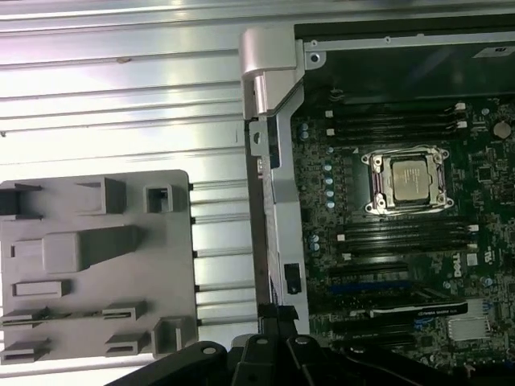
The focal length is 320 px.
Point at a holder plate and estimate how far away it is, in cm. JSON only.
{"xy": [173, 241], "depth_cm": 36.7}
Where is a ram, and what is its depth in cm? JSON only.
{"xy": [56, 316], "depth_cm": 35.7}
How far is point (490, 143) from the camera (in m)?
0.365
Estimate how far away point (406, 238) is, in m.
0.358
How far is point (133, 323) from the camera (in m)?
0.361
